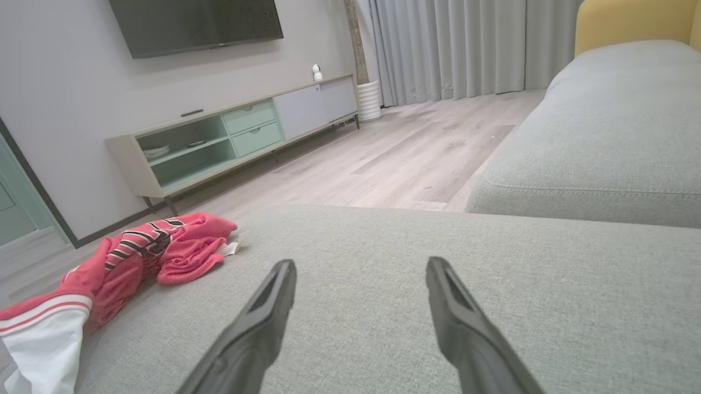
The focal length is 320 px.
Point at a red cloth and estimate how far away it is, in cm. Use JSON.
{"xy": [167, 248], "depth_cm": 40.2}
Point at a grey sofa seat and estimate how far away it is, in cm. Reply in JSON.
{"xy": [629, 306], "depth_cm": 21.6}
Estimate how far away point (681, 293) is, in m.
0.216
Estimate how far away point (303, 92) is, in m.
2.554
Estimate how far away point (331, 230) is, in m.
0.443
